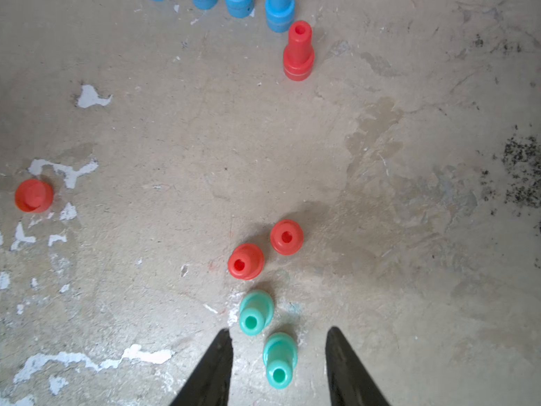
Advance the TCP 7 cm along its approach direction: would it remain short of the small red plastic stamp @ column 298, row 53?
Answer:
yes
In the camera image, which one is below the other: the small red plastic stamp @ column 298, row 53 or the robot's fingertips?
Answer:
the robot's fingertips
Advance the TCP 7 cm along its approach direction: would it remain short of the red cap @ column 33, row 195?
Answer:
yes
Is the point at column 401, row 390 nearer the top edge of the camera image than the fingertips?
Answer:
no
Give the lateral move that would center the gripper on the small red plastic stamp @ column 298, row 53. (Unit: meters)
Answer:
0.015 to the right
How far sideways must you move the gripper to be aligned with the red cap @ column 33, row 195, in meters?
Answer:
0.210 to the left
